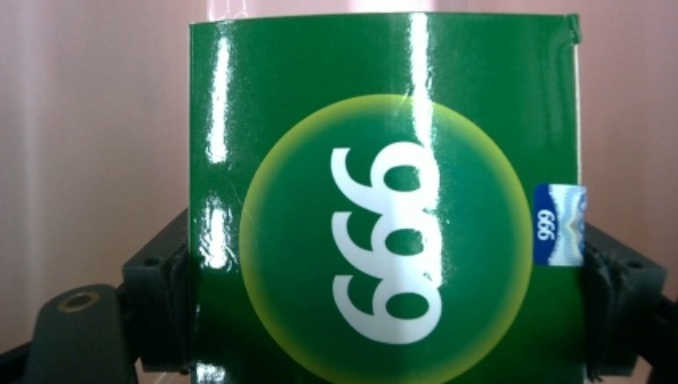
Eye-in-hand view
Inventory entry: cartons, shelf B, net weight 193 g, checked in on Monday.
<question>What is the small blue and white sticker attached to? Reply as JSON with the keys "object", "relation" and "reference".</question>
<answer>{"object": "small blue and white sticker", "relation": "on", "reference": "green box"}</answer>
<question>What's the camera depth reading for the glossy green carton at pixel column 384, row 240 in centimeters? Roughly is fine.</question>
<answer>In this image, the depth of the glossy green carton at pixel column 384, row 240 is roughly 7 cm.</answer>
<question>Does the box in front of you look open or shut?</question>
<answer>The box looks shut.</answer>
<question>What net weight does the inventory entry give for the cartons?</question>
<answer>193 g</answer>
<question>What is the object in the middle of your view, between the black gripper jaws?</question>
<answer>It is a shiny green box with a round emblem and white numerals on it.</answer>
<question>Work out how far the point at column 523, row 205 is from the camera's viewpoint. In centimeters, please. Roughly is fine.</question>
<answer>Seen from the camera, the point at column 523, row 205 lies at a depth of 7 cm.</answer>
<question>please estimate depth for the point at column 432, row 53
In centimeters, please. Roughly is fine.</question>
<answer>In camera coordinates, the point at column 432, row 53 has a depth of 7 cm.</answer>
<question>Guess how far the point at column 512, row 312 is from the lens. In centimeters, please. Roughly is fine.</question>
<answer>Along the camera's viewing axis, the point at column 512, row 312 is 7 cm out.</answer>
